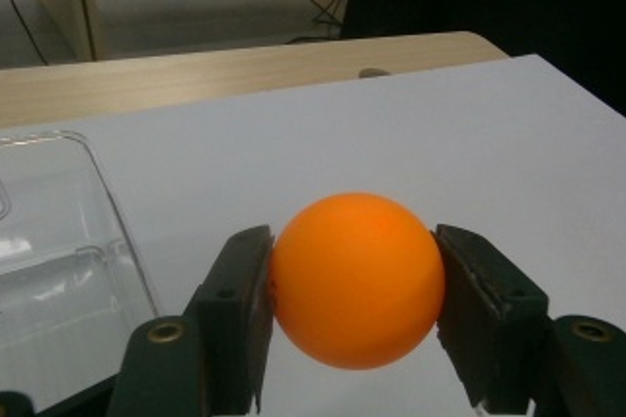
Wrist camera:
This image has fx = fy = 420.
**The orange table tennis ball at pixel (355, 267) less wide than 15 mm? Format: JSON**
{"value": false}

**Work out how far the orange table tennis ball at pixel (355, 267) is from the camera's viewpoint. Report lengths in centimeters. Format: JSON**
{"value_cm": 7}

